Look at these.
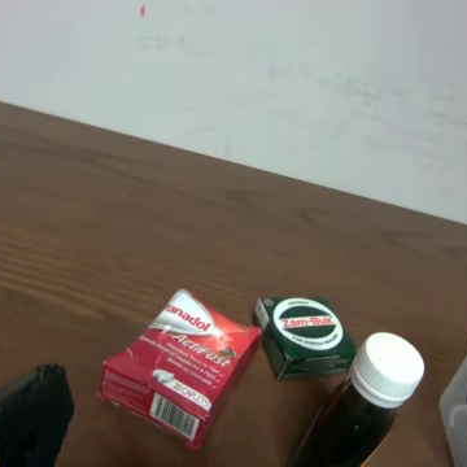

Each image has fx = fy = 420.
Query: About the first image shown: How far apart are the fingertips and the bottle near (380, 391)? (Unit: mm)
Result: 117
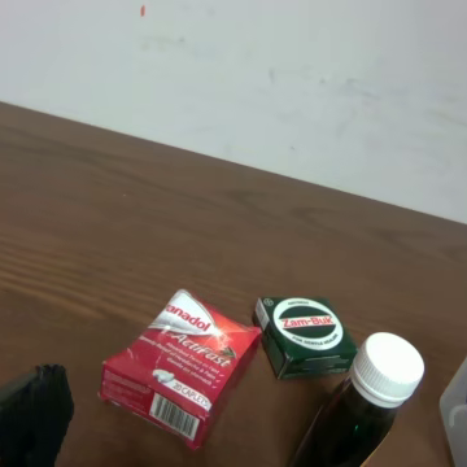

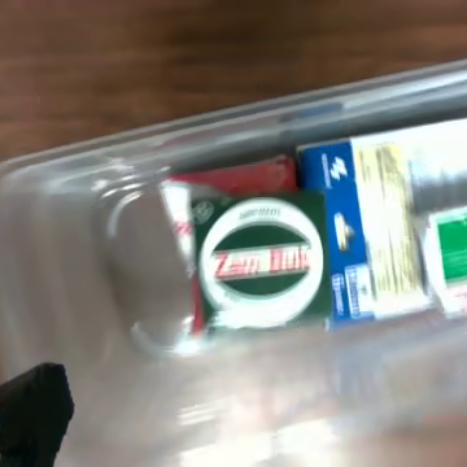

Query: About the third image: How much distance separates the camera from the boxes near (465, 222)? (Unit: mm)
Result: 210
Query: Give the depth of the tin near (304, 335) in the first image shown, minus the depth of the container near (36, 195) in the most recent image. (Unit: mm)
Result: 77
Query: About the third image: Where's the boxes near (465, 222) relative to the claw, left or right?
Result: right
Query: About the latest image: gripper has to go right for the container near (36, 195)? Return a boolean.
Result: False
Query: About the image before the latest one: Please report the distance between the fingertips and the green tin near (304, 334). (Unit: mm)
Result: 238
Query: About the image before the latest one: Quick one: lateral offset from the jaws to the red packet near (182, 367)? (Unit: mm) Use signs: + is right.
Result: -47
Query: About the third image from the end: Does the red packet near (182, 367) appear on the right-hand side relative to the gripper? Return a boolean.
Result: False
